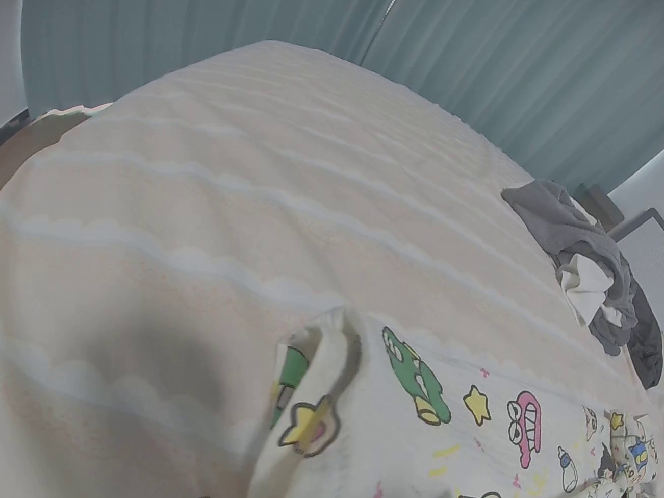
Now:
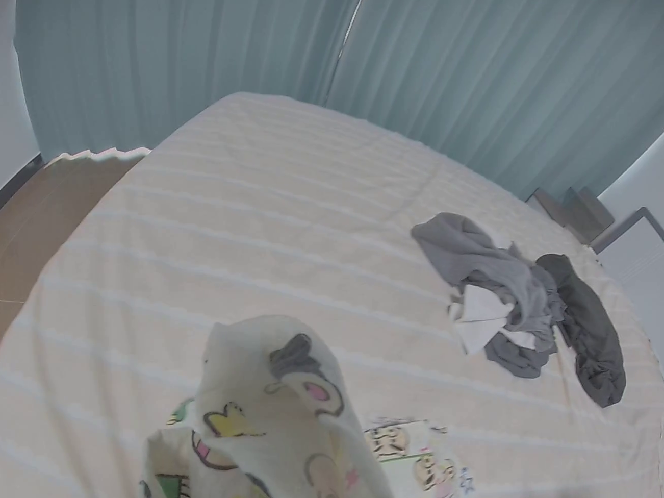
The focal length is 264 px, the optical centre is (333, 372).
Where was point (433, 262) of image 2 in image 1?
[531, 228]
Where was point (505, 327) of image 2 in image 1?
[604, 302]
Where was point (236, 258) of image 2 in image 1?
[365, 166]
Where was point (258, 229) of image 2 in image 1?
[374, 145]
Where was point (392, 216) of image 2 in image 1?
[482, 175]
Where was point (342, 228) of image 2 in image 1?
[453, 172]
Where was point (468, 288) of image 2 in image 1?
[578, 257]
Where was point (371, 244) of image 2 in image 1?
[482, 195]
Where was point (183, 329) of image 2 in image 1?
[326, 231]
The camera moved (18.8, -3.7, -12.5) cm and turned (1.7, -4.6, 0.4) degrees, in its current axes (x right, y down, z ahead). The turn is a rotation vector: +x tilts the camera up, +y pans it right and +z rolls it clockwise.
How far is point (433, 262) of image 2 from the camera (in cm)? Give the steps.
In image 1: (531, 228)
Lens distortion: too large to triangulate
Estimated depth: about 47.1 cm
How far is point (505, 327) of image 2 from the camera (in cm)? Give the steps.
In image 1: (604, 302)
Lens distortion: too large to triangulate
Estimated depth: about 40.7 cm
